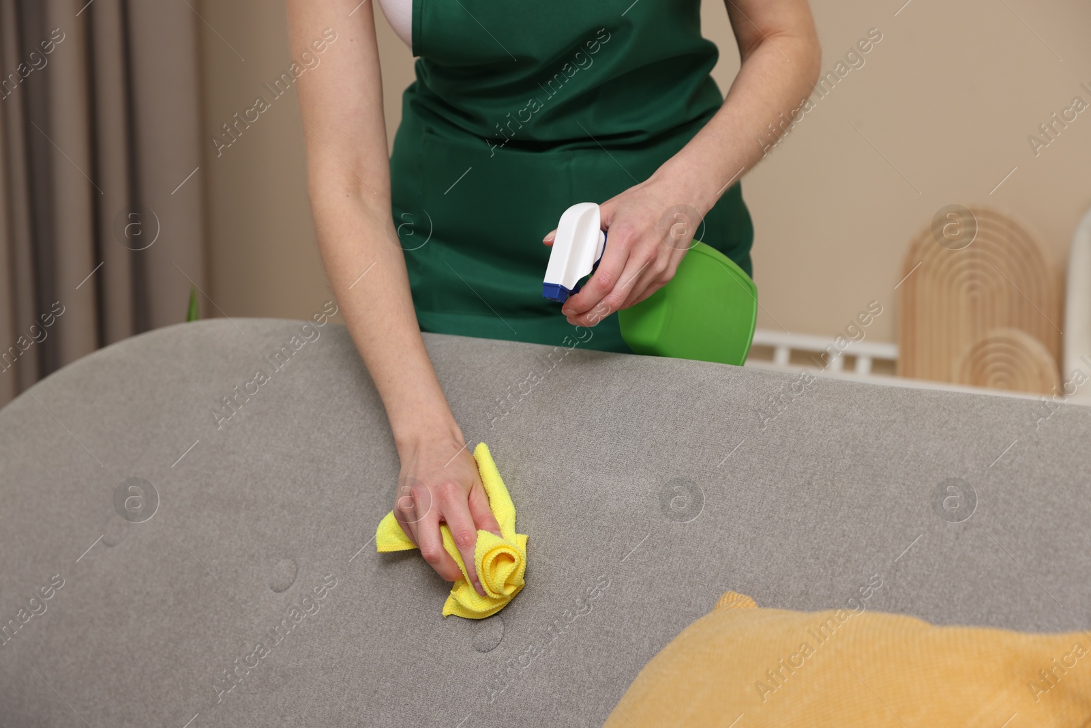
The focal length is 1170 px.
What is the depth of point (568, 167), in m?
1.035
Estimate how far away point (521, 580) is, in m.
0.879
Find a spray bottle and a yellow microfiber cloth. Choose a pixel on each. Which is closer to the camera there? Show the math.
Spray bottle: at (671, 309), depth ≈ 95.8 cm
Yellow microfiber cloth: at (487, 551), depth ≈ 85.3 cm
Depths: 85.3 < 95.8
Closer: yellow microfiber cloth
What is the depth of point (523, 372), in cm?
101.8
